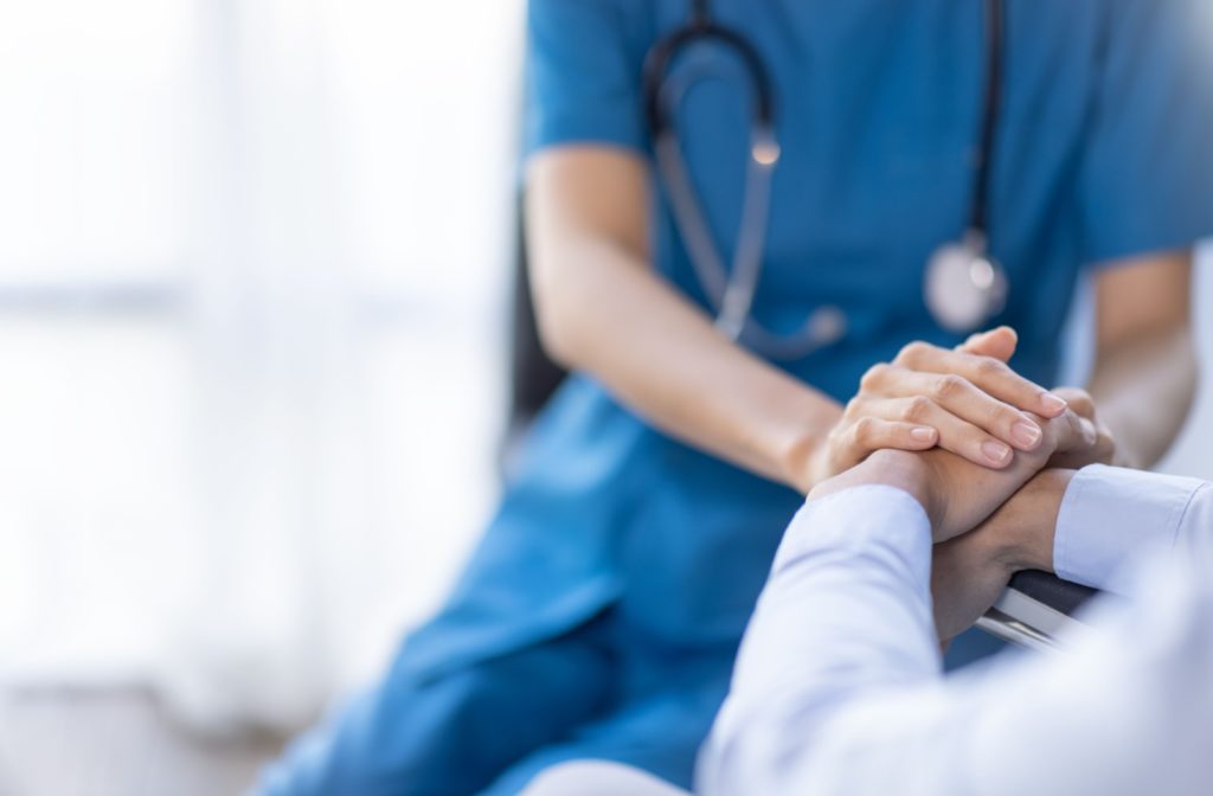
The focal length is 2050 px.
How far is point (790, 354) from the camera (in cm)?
128.3
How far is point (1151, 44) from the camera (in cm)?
121.8
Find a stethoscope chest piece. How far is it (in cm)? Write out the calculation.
Position in the image: (964, 286)
Opposite edges: (962, 333), (967, 235)
Size in pixels = √((967 - 962)² + (333 - 235)²) = 98 px
Real size ≈ 6.0 cm
Depth = focal length × real size / size in pixels = 2050 × 6.0 / 98 = 125.5 cm
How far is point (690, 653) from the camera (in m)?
1.20
